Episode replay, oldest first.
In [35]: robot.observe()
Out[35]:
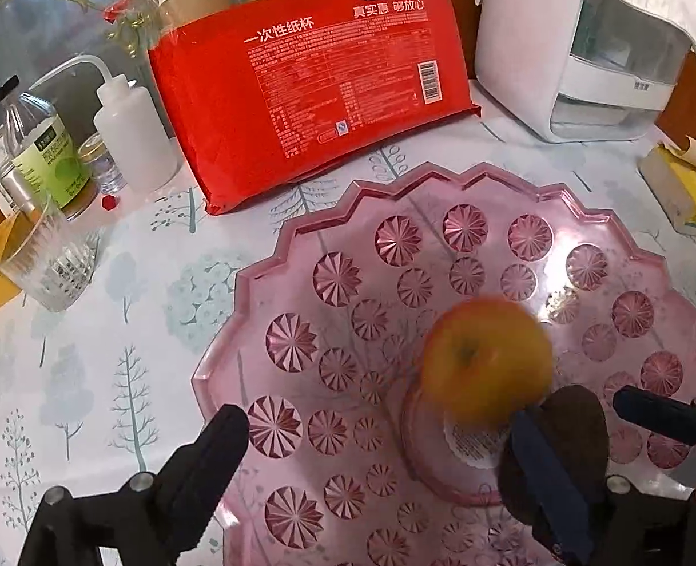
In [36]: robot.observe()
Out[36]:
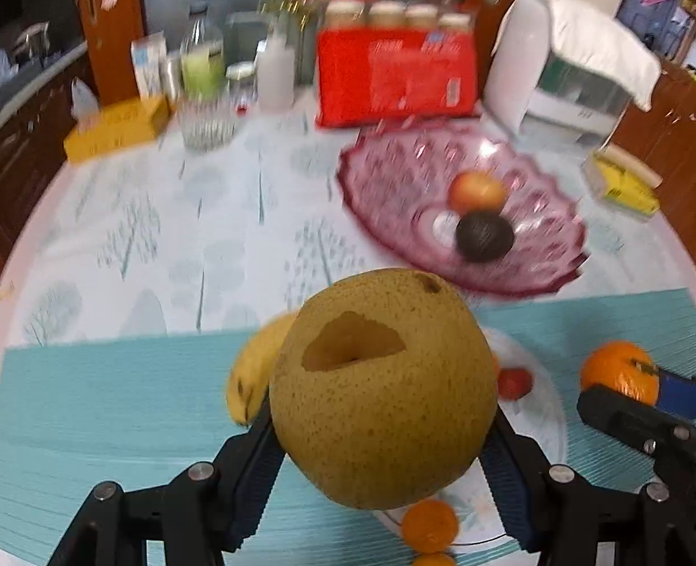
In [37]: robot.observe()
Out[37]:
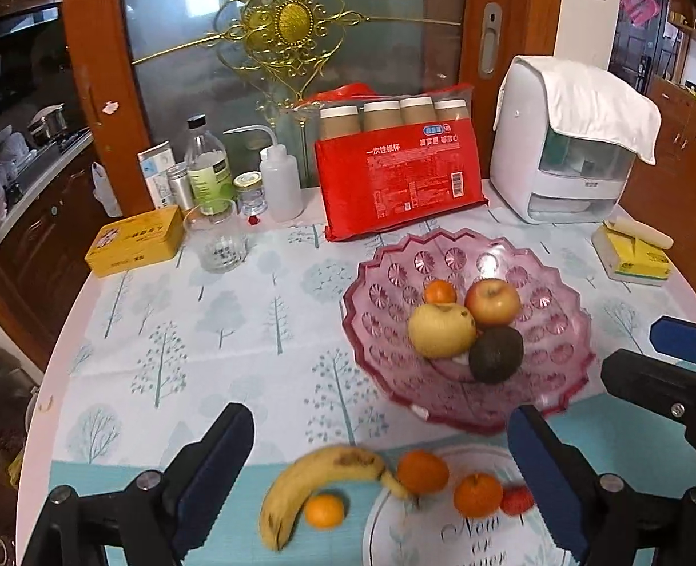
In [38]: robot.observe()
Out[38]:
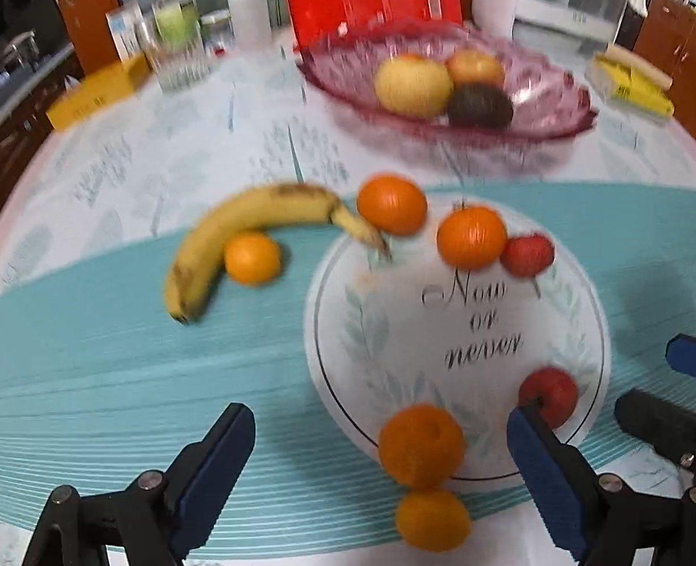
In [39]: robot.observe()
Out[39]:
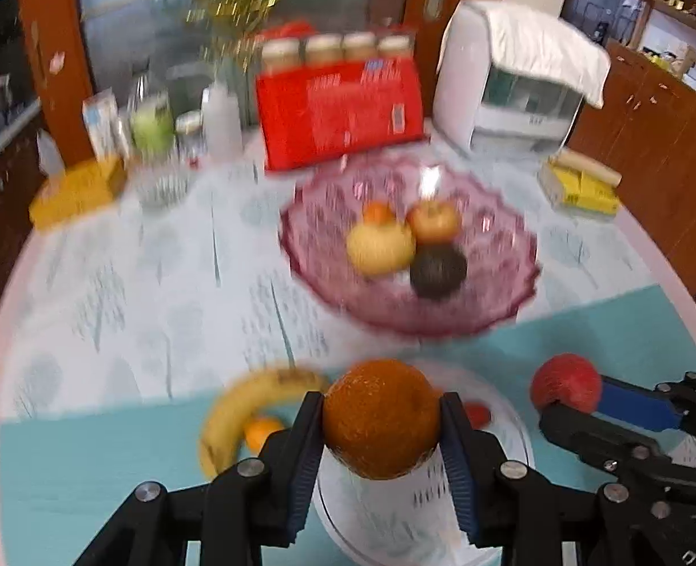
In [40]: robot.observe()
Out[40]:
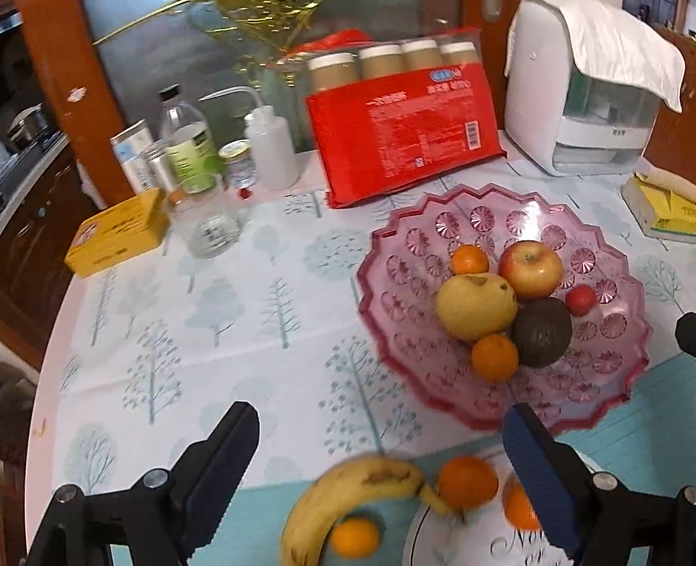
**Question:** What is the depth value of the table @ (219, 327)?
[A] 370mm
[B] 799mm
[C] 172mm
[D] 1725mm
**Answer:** [A]

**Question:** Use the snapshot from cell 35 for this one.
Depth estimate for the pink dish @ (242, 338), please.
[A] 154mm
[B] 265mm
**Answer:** [A]

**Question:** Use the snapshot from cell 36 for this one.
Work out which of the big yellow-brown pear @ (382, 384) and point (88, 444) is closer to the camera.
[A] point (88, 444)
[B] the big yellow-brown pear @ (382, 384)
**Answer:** [B]

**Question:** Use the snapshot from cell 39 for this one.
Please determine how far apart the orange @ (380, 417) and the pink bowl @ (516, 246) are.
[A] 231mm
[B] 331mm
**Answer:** [B]

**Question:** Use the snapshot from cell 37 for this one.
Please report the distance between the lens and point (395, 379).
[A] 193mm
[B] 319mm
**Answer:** [B]

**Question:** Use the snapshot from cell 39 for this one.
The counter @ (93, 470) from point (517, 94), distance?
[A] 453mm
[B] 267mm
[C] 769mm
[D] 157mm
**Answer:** [C]

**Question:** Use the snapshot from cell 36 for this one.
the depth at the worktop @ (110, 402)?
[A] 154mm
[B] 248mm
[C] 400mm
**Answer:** [B]

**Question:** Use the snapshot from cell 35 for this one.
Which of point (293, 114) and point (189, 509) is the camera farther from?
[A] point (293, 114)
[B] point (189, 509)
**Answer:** [A]

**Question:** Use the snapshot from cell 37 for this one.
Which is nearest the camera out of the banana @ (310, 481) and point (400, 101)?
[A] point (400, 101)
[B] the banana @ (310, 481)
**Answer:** [B]

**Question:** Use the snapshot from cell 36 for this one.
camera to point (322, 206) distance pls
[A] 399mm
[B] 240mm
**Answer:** [A]

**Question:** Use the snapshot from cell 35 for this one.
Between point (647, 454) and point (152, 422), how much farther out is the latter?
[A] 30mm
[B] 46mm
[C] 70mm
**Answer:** [C]

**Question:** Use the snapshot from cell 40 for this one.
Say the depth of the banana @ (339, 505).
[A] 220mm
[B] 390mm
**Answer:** [A]

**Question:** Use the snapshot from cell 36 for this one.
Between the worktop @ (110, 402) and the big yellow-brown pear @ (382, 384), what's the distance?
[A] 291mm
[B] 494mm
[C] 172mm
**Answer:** [A]

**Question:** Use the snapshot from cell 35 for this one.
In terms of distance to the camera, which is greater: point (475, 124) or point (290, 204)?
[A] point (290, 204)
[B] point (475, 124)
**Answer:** [B]

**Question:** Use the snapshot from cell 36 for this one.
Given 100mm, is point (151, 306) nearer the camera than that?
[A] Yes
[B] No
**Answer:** [B]

